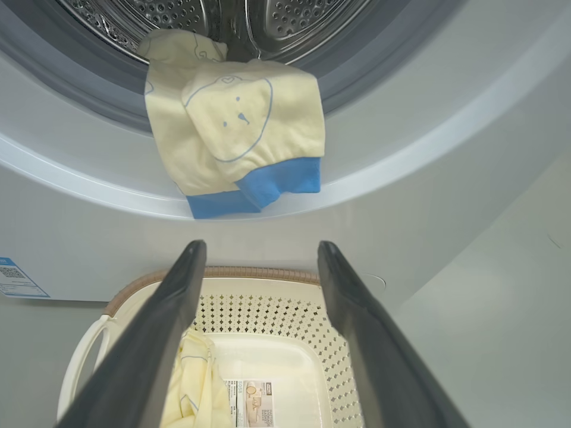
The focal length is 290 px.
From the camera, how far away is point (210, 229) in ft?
0.946

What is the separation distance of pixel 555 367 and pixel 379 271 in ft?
1.259

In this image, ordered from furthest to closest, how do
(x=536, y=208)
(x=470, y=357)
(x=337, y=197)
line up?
(x=536, y=208) > (x=470, y=357) > (x=337, y=197)

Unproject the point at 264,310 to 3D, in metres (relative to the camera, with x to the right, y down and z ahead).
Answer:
(-0.028, 0.130, 0.391)

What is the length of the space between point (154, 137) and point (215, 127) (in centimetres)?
5.0

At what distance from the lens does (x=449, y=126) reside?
0.232 m

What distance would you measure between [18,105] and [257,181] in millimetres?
188

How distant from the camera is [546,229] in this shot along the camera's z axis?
72.6cm

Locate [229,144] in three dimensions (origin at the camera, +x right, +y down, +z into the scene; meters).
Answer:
(-0.042, -0.051, 0.212)

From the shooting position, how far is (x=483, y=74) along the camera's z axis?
0.206 meters

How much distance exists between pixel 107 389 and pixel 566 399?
663 mm

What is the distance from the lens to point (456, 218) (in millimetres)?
304

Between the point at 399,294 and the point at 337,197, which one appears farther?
the point at 399,294

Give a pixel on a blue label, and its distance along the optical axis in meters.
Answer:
(3, 277), 0.330 meters

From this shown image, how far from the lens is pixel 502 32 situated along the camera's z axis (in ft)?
0.617

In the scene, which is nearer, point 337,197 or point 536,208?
point 337,197

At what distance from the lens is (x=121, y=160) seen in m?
0.239

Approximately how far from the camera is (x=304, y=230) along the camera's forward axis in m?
0.302
